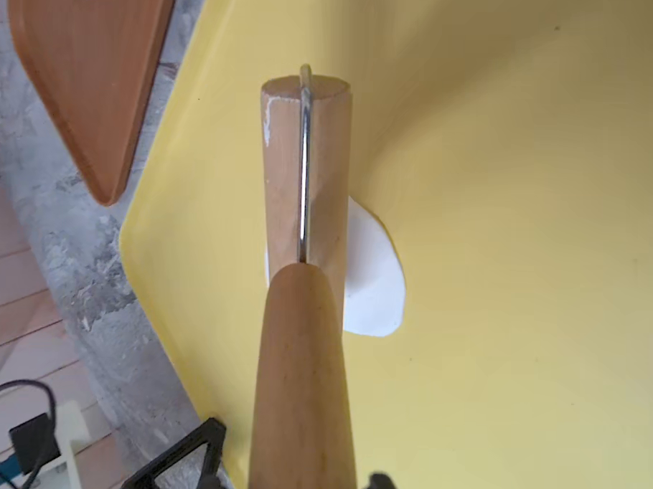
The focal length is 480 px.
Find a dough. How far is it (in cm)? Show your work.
Location: (374, 287)
Opposite edges: (373, 336), (378, 220)
Span in pixels = sqrt((378 - 373)**2 + (336 - 220)**2) = 116 px
Real span ~ 5.7 cm
Distance from the camera = focal length * real span / span in pixels = 480 * 5.7 / 116 = 23.6 cm
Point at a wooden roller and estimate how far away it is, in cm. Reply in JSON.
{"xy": [306, 163], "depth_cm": 14.8}
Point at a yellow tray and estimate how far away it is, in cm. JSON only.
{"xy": [608, 252], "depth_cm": 15.2}
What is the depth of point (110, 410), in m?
0.644
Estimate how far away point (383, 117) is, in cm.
19.9
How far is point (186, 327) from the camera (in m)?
0.391
